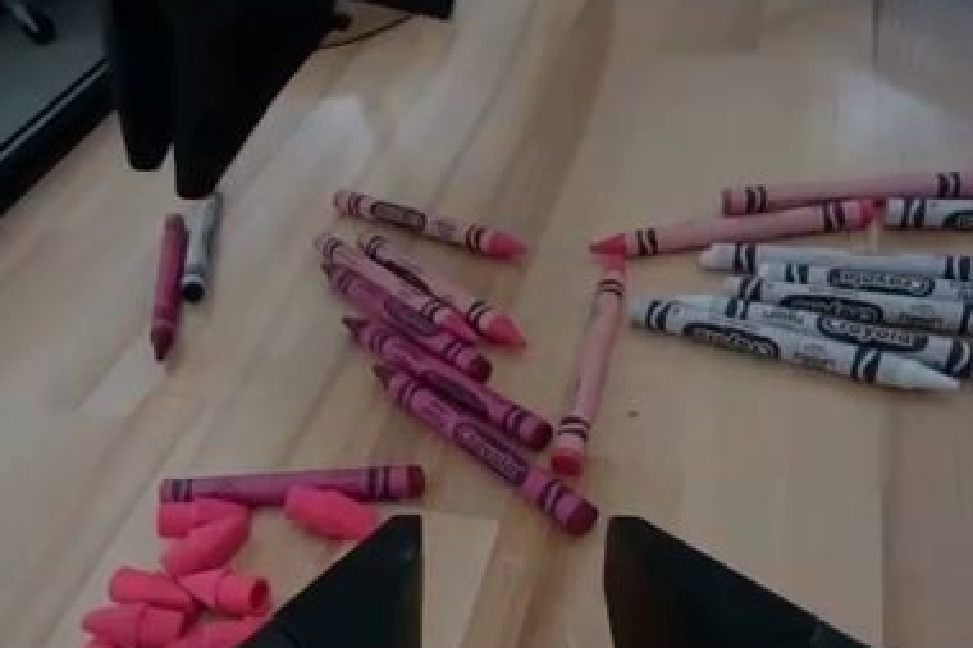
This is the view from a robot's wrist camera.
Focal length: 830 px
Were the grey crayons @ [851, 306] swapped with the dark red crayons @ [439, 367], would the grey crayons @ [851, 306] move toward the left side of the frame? Yes.
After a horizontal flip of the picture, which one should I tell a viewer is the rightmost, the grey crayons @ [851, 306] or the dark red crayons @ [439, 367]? The dark red crayons.
